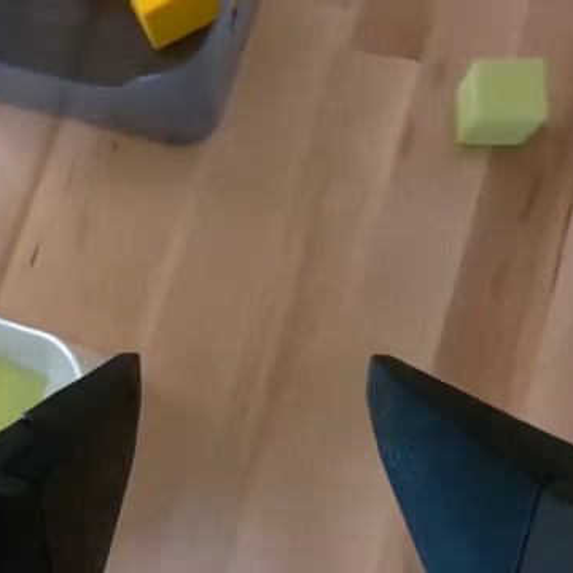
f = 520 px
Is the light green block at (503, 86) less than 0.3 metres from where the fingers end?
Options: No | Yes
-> Yes
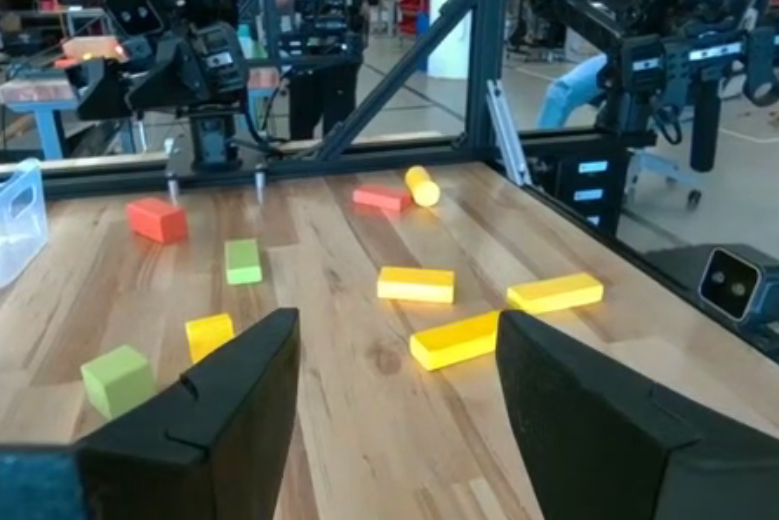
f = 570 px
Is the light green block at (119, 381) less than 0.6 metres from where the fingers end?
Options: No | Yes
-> Yes
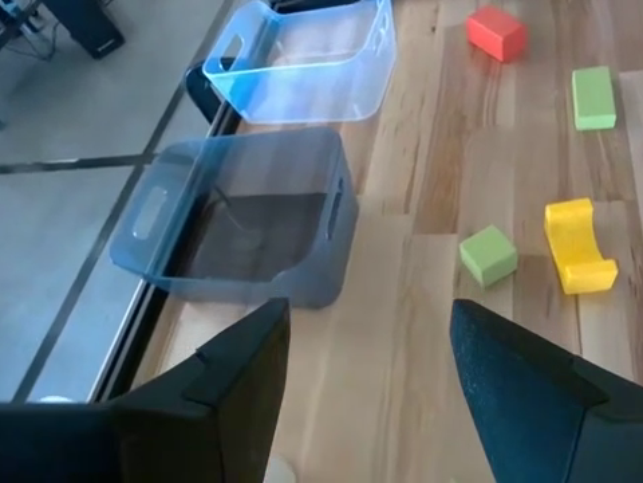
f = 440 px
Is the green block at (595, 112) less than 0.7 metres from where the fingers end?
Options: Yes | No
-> Yes
